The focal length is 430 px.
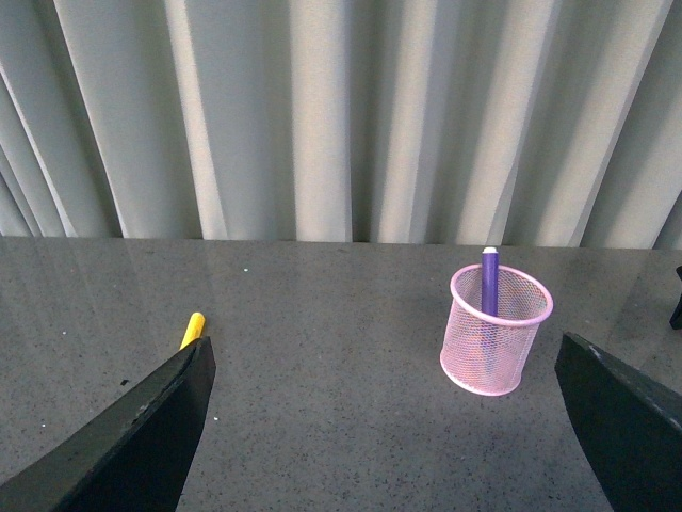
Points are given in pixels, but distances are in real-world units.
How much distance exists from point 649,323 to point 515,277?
238 mm

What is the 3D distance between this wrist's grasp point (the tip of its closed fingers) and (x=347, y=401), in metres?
0.314

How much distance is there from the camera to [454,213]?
2.213 ft

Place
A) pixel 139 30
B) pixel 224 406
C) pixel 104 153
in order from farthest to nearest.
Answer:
pixel 104 153, pixel 139 30, pixel 224 406

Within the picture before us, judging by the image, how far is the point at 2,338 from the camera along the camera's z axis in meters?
0.462

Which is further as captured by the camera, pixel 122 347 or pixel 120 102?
pixel 120 102

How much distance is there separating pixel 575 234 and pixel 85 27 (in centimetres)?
72.3

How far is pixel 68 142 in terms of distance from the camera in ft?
1.927

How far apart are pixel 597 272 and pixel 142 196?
67.3cm

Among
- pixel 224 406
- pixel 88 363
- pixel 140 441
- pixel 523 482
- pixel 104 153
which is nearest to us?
pixel 140 441

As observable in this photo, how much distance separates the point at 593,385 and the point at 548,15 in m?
0.528

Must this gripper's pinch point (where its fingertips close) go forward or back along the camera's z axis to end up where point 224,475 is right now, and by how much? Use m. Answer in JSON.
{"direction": "forward", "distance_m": 0.229}

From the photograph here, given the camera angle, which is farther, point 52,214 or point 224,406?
point 52,214

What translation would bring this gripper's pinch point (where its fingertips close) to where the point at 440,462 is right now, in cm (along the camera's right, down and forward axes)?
(7.2, 14.2, 24.3)

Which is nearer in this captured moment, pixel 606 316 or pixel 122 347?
pixel 122 347

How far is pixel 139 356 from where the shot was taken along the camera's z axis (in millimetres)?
439

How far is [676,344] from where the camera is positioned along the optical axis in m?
0.483

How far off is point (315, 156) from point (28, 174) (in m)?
0.405

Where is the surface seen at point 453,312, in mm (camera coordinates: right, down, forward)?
(106, 47, 401)

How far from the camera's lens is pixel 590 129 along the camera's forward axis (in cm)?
57.1

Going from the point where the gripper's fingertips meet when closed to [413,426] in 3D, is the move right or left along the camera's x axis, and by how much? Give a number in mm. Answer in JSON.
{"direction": "right", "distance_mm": 56}

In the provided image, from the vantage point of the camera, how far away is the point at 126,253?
24.51 inches

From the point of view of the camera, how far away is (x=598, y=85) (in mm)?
546

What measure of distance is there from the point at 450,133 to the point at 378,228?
17.4 centimetres

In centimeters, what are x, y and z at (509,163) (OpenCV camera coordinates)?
(23.2, -13.5, 58.1)

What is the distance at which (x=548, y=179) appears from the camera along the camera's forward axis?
0.642 m

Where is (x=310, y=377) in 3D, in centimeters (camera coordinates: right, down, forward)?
(-3.0, 11.3, 42.2)
